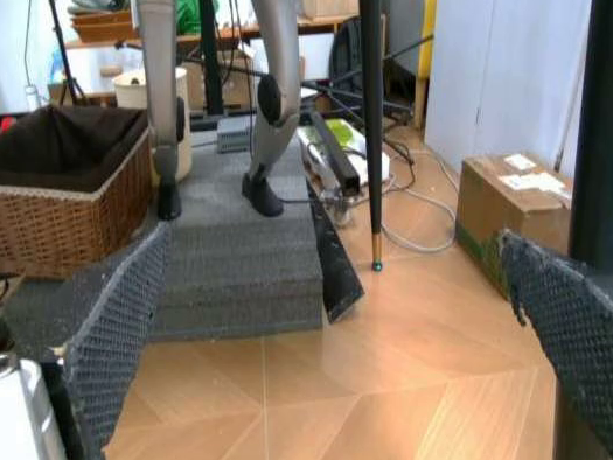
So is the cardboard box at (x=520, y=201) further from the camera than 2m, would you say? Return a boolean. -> False
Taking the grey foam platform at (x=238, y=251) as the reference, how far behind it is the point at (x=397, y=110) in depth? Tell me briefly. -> Looks like 1.037m.
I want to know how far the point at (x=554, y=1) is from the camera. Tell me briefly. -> Looks like 1.062m.
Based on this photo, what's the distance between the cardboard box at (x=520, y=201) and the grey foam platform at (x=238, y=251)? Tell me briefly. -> ~0.734m
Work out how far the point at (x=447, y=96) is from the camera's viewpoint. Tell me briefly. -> Somewhere near 1.661m.
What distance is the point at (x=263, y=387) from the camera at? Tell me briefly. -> It's 0.833m away.
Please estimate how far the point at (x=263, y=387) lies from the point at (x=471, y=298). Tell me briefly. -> It comes to 0.592m.
